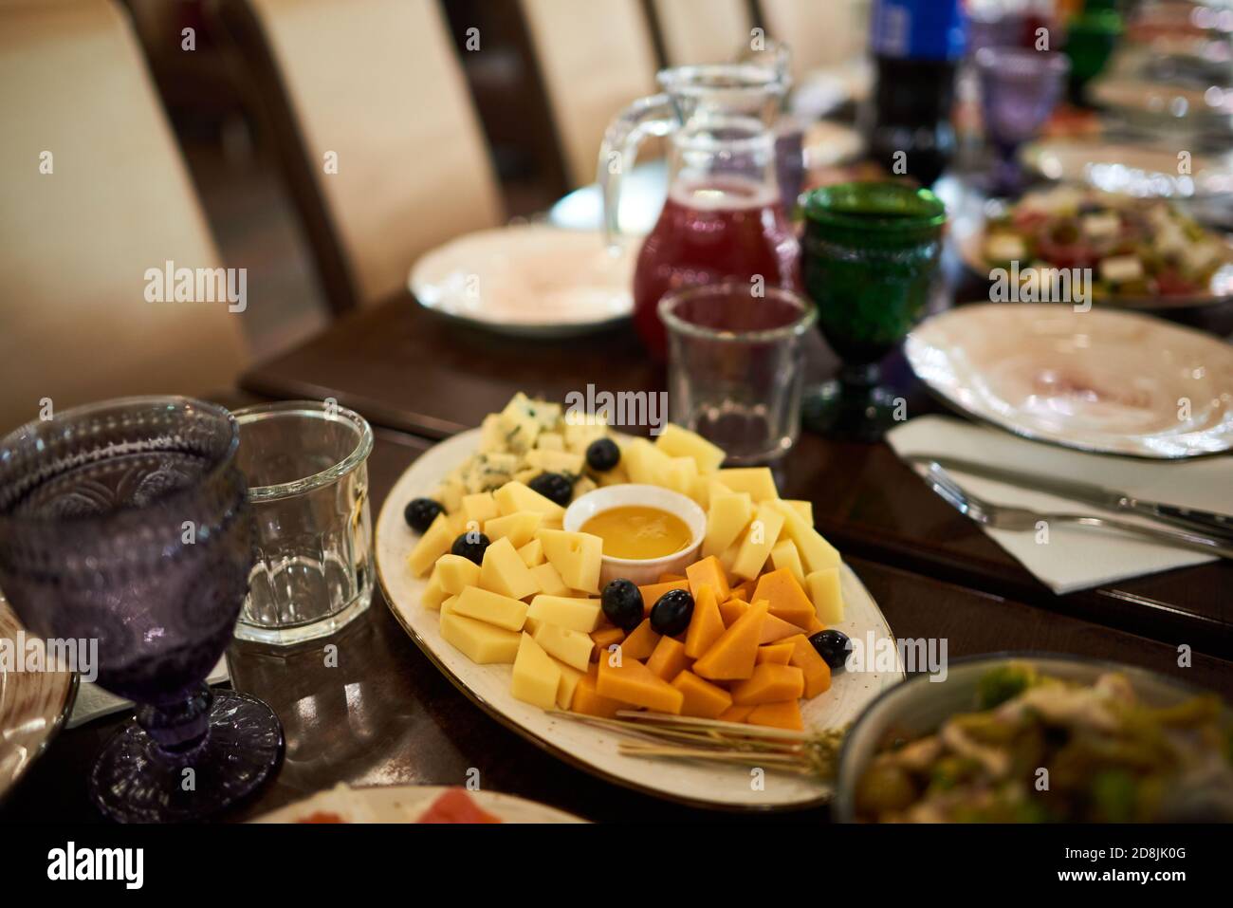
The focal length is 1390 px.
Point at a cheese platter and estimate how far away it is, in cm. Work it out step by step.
Position in the image: (620, 628)
Opposite edges: (387, 498), (872, 698)
Size in the image = √((872 - 387)² + (698 - 498)²) = 525 px
Physical size ≈ 25.8 cm
Depth = focal length × physical size / size in the image = 1390 × 25.8 / 525 = 68.3 cm
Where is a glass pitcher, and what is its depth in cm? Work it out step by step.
Position in the image: (706, 186)
Opposite edges: (661, 360), (715, 65)
Size in the image = √((715 - 661)² + (360 - 65)²) = 300 px
Physical size ≈ 20.0 cm
Depth = focal length × physical size / size in the image = 1390 × 20.0 / 300 = 92.7 cm
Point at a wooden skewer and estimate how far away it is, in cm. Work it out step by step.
Position in the image: (715, 724)
Opposite edges: (619, 712), (806, 736)
Size in the image = √((806 - 619)² + (736 - 712)²) = 189 px
Physical size ≈ 8.4 cm
Depth = focal length × physical size / size in the image = 1390 × 8.4 / 189 = 61.8 cm
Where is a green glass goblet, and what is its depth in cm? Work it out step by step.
Position in the image: (866, 294)
Opposite edges: (846, 436), (883, 183)
Size in the image = √((883 - 846)² + (436 - 183)²) = 256 px
Physical size ≈ 16.6 cm
Depth = focal length × physical size / size in the image = 1390 × 16.6 / 256 = 90.1 cm
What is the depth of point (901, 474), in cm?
85.9
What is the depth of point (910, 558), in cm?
78.0
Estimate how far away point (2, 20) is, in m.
1.009
